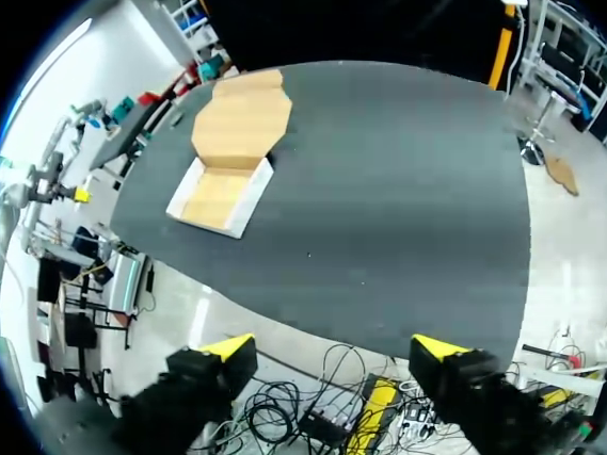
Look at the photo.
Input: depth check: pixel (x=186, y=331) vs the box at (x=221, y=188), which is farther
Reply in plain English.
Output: Pixel (x=186, y=331), it's more distant.
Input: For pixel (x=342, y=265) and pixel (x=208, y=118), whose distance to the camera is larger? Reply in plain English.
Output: I think pixel (x=208, y=118).
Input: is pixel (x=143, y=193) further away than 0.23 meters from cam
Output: Yes
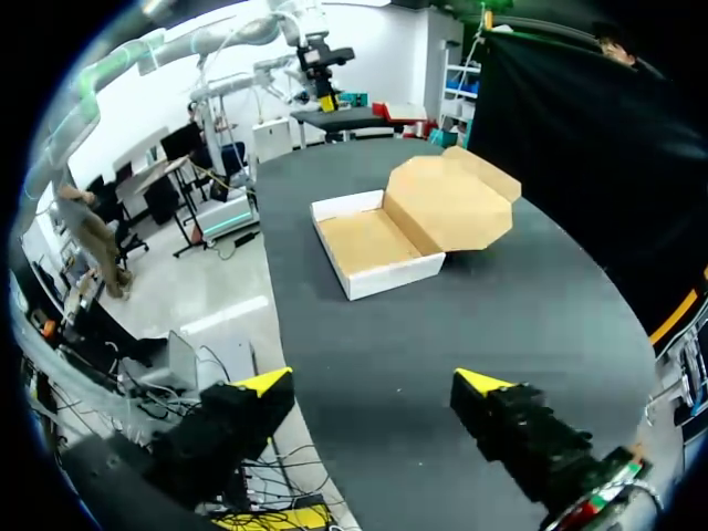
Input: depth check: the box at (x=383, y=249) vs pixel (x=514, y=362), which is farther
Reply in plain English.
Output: The box at (x=383, y=249), it's more distant.
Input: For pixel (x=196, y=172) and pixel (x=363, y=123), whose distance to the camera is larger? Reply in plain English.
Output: I think pixel (x=196, y=172).
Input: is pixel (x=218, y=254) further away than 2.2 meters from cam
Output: No
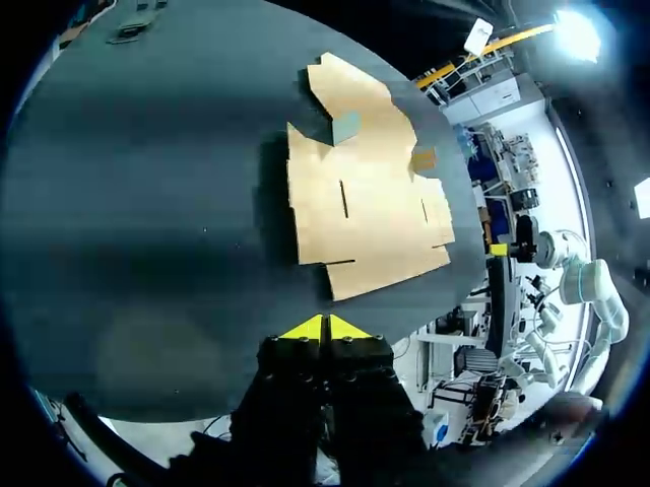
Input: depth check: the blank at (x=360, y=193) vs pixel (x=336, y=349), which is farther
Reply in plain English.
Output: The blank at (x=360, y=193), it's more distant.
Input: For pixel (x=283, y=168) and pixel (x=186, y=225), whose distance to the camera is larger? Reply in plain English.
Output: I think pixel (x=283, y=168).
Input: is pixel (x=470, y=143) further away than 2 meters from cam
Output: Yes
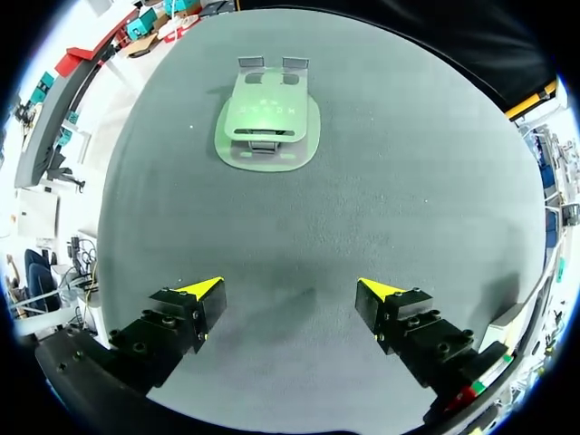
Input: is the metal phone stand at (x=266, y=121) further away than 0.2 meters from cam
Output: No
